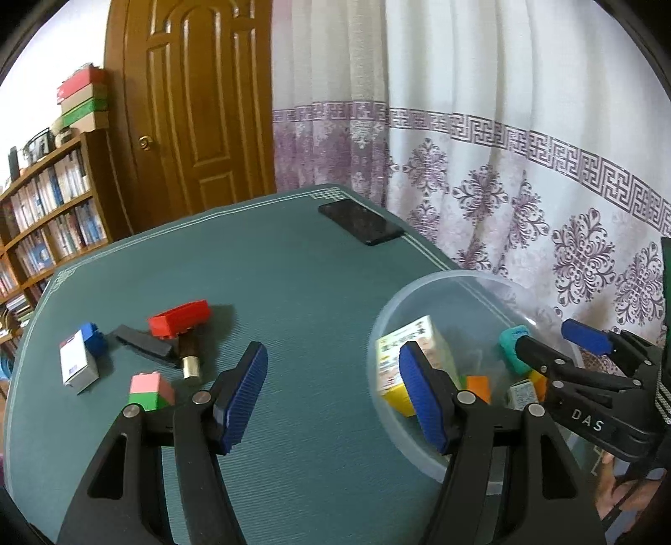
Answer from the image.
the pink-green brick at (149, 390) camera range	162 mm.
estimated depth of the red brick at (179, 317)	215 mm.
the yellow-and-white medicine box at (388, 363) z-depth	165 mm.
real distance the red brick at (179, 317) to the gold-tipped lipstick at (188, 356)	38 mm.
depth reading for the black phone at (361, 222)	426 mm.
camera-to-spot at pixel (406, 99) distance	447 mm.
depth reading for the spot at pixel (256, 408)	190 mm.
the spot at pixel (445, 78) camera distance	382 mm.
